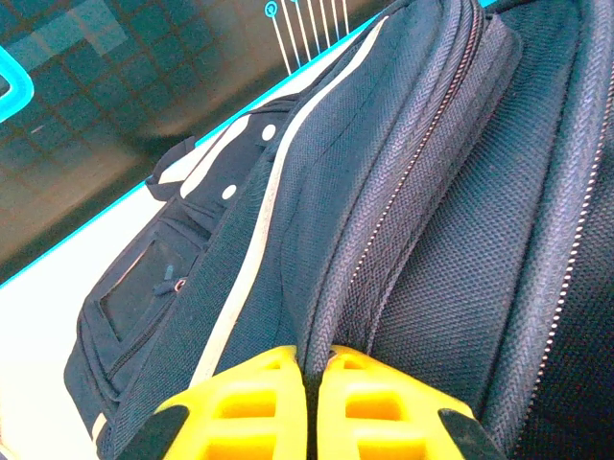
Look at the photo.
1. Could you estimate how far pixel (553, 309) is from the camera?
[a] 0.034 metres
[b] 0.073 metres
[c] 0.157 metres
b
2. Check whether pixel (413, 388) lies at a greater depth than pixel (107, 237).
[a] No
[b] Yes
a
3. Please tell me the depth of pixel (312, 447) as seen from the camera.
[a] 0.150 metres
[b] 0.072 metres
b
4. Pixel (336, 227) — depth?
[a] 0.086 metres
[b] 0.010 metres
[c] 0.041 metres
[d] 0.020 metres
a
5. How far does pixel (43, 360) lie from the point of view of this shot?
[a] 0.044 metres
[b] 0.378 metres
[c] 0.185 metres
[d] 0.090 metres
b
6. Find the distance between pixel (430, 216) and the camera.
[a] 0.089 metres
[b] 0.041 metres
a
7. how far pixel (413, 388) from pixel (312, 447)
0.023 metres.
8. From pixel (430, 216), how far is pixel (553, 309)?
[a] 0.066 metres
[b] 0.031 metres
b
